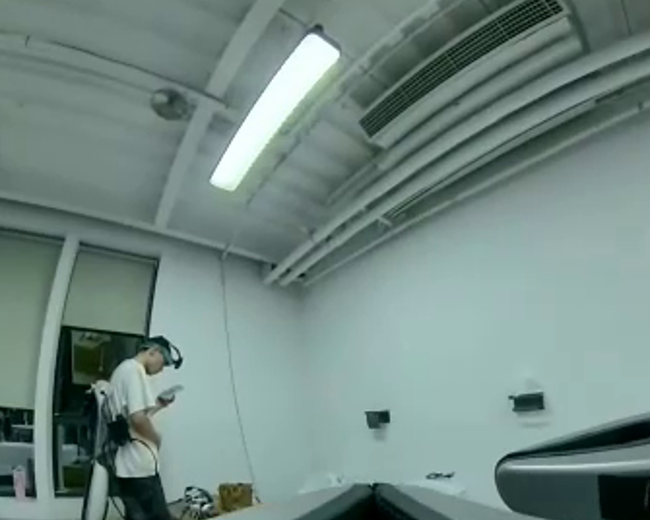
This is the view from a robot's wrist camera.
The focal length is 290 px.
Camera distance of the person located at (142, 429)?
Estimated at 135.6 cm.
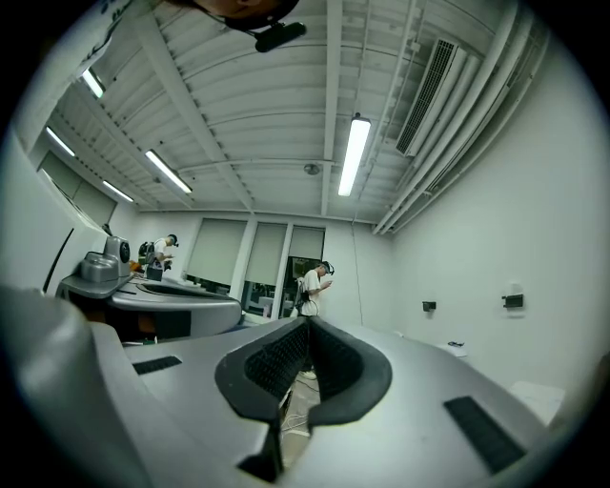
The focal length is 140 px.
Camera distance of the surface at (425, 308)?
Estimated at 160.9 cm.
